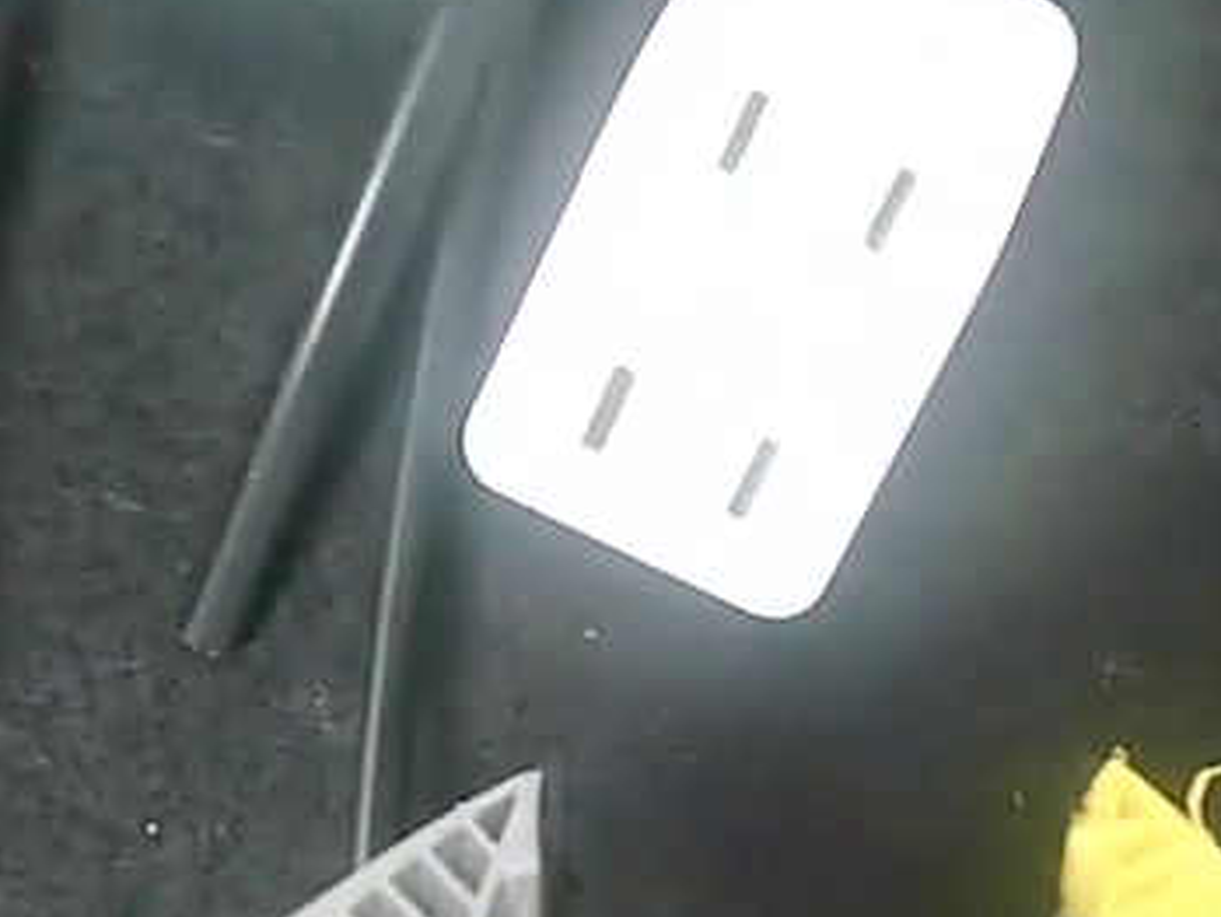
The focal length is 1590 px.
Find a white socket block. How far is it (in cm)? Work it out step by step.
Position in the image: (774, 243)
Opposite edges: (614, 109), (980, 292)
Size in pixels = √((980 − 614)² + (292 − 109)²) = 409 px
Physical size ≈ 2.9 cm
Depth = focal length × physical size / size in pixels = 1590 × 2.9 / 409 = 11.3 cm
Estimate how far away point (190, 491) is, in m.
0.137
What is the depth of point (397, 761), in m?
0.144
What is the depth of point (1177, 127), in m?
0.134
